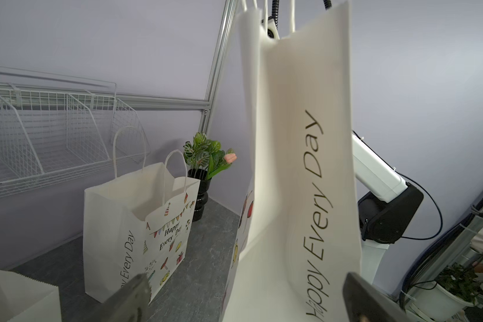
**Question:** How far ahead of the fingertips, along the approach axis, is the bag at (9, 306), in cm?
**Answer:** Roughly 7.2 cm.

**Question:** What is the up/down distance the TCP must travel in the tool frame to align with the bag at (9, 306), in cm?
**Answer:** Down: 13.7 cm.

